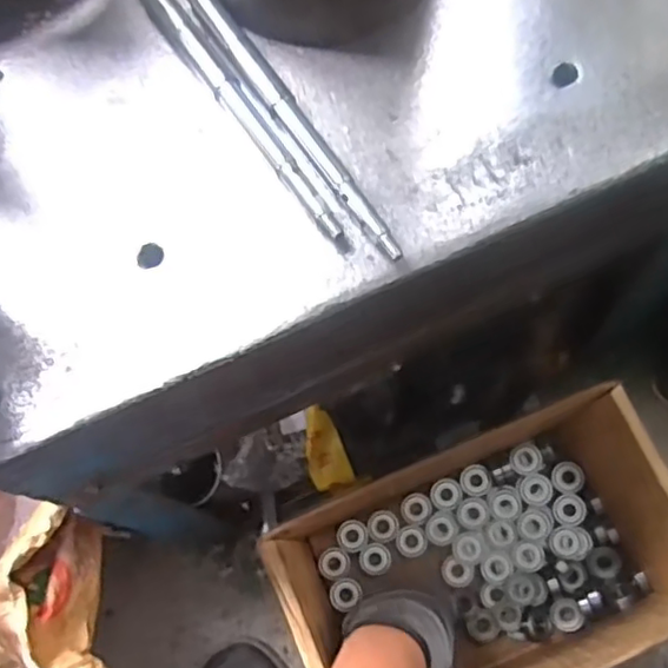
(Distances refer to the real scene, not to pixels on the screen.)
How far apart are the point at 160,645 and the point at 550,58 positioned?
61.9cm

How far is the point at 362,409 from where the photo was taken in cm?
66.5

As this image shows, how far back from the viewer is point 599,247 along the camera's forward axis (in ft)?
1.909

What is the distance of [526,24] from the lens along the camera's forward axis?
37.5cm

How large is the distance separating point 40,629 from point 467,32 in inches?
18.58

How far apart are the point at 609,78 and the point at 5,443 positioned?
1.110ft

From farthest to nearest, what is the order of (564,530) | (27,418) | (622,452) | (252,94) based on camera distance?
(564,530), (622,452), (252,94), (27,418)

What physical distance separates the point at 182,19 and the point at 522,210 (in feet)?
0.652

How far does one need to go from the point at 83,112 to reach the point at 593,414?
1.423 feet

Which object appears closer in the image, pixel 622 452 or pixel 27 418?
pixel 27 418

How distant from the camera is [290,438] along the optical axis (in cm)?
67.0

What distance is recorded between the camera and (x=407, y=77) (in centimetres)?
36.9

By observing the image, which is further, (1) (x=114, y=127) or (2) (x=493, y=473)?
(2) (x=493, y=473)

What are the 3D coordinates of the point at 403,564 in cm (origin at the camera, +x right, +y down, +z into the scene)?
(6.9, 22.8, 67.9)

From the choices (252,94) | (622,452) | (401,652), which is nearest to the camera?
(252,94)

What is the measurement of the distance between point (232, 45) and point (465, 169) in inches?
5.28

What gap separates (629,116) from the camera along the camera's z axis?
13.82 inches

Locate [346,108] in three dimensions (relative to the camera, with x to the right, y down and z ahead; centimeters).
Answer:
(0.7, -11.2, 36.2)

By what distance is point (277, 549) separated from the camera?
20.60 inches

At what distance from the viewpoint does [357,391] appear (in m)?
0.660

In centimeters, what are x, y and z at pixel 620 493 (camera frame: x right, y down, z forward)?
(25.2, 14.0, 59.9)

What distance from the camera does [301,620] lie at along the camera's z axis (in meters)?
0.504

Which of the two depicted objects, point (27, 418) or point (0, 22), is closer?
point (27, 418)
